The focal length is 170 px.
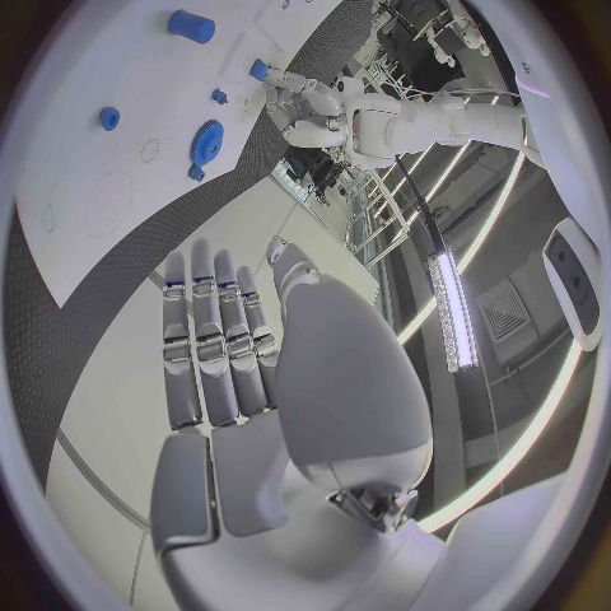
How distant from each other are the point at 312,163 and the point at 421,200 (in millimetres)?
1426

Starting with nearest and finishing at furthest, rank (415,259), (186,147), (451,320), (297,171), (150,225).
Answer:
(186,147) < (150,225) < (451,320) < (297,171) < (415,259)

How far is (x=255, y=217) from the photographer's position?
132.4 centimetres

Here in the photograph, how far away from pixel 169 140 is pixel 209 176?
16.3 cm

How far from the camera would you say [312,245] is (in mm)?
1471

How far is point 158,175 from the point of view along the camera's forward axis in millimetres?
155

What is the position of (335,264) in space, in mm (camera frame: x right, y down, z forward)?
(323, -301, 1524)

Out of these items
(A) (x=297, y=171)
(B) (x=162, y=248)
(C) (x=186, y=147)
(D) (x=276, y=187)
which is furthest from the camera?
(A) (x=297, y=171)

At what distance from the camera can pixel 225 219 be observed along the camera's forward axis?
1.23 m

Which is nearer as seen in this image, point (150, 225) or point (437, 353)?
point (150, 225)

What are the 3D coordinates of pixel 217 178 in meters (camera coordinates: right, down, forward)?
(-0.190, -0.234, 0.329)

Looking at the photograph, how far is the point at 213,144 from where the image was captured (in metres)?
0.20

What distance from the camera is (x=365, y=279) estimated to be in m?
1.60

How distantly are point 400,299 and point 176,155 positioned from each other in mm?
3178

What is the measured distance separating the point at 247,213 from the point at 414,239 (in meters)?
2.90

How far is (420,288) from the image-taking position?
7.909 feet

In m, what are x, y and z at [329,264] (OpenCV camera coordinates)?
(0.262, -0.298, 1.512)

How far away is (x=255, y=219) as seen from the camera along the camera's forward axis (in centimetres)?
132.5

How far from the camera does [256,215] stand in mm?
1325

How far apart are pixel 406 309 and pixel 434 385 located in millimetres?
1054

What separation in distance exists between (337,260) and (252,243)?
75.6 cm

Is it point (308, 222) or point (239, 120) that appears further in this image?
point (308, 222)
